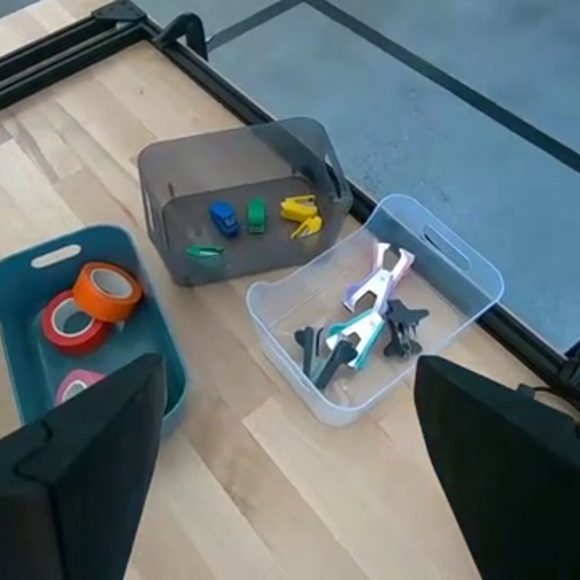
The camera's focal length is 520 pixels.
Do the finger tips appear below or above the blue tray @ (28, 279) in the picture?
Below

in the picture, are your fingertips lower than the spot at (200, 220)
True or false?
True

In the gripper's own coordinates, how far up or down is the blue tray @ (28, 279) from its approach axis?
Down 111 mm

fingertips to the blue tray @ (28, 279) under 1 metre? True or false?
True

